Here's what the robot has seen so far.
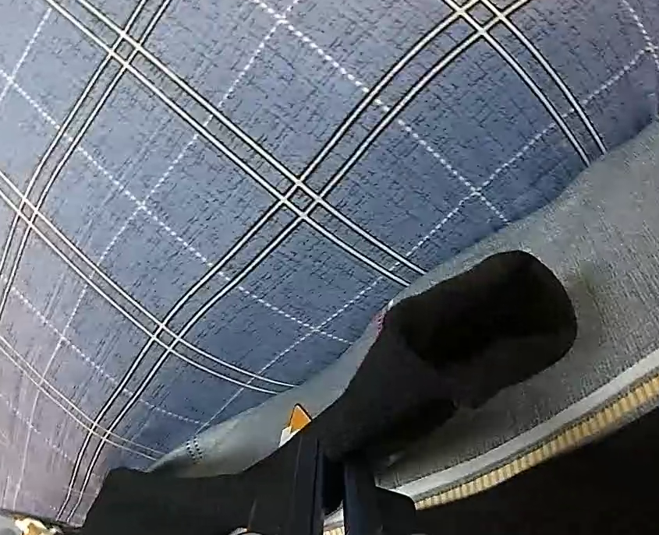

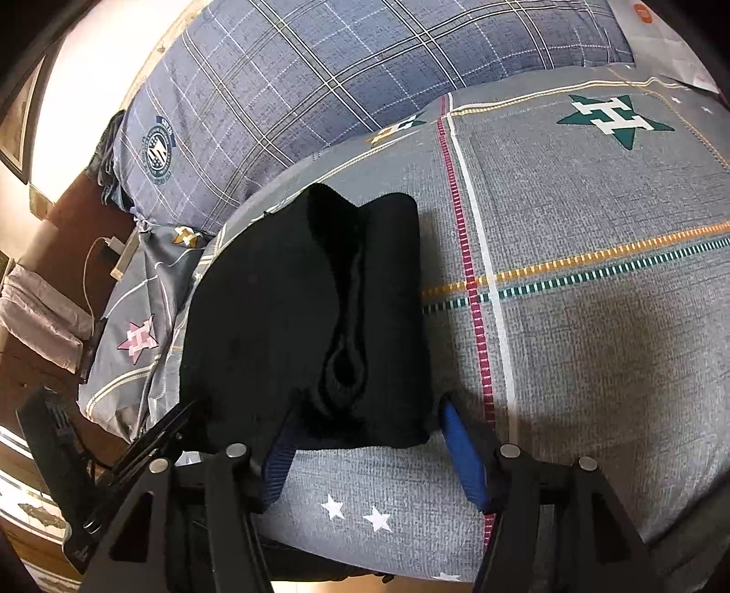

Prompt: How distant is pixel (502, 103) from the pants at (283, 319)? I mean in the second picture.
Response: 27.9 cm

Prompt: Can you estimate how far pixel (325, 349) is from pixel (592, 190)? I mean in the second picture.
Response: 17.6 cm

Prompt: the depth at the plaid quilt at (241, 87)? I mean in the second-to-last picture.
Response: 30.9 cm

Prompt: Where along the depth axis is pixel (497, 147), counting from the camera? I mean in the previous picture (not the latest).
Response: 31.5 cm

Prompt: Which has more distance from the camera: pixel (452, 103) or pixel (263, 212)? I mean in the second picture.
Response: pixel (263, 212)

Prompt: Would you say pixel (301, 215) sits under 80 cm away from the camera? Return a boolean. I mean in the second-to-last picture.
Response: true

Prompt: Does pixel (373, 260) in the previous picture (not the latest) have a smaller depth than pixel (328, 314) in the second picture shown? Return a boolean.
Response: false

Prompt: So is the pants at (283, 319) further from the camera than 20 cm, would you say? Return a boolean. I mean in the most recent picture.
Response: false

